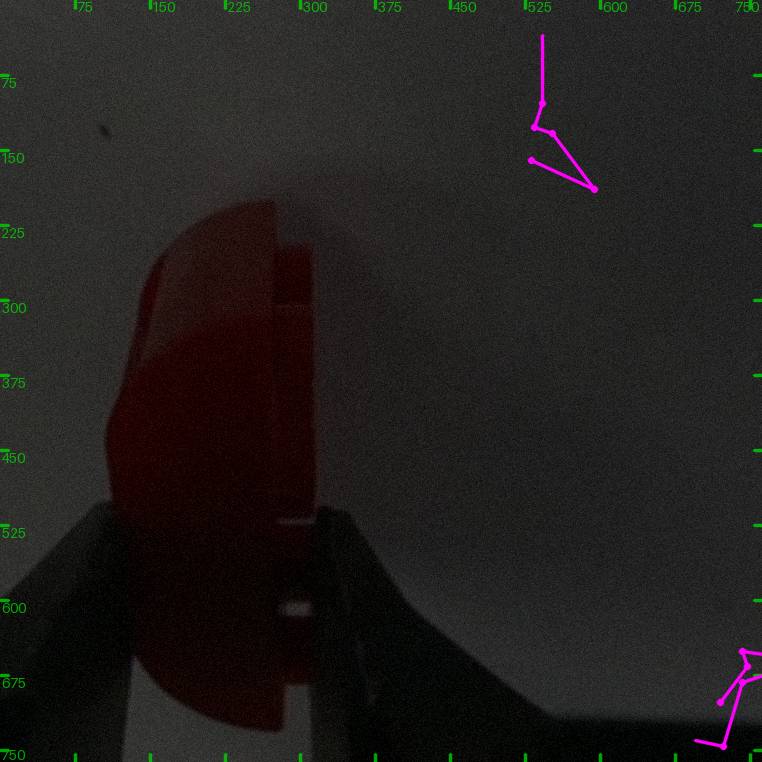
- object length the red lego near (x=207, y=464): 6.9 cm.
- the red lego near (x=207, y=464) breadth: 2.5 cm.
